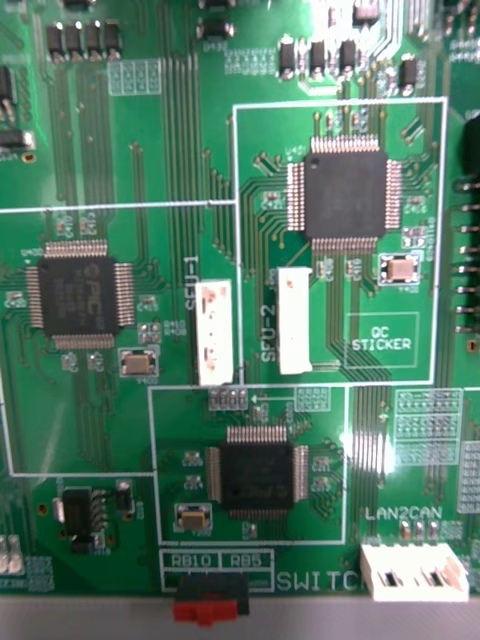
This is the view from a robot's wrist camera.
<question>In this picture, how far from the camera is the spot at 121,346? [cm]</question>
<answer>5.1 cm</answer>
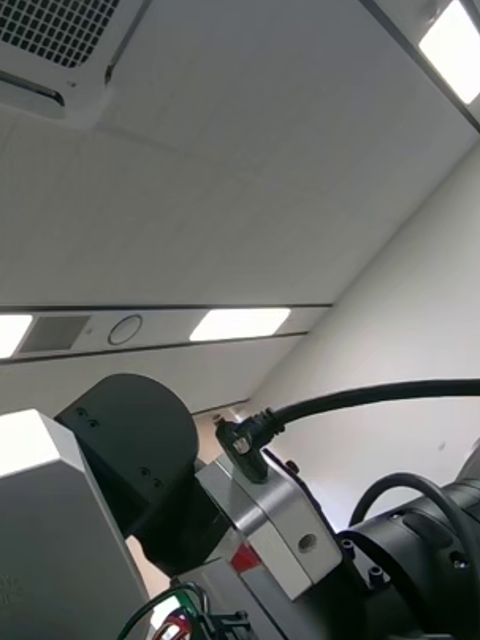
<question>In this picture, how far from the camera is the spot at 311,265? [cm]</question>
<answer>463.3 cm</answer>
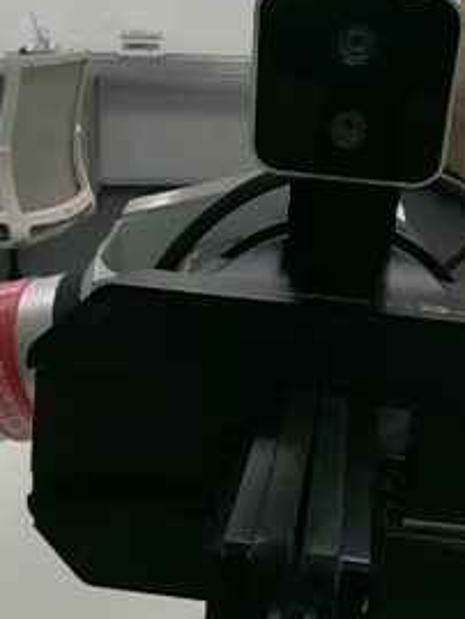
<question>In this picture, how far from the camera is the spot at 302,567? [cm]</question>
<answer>12.9 cm</answer>
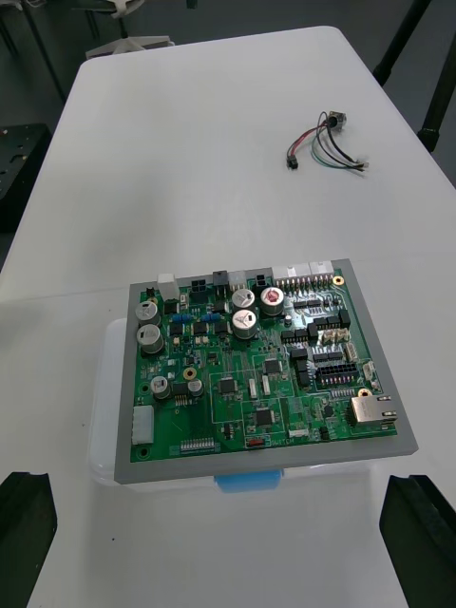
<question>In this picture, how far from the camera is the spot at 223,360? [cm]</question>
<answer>27.5 cm</answer>
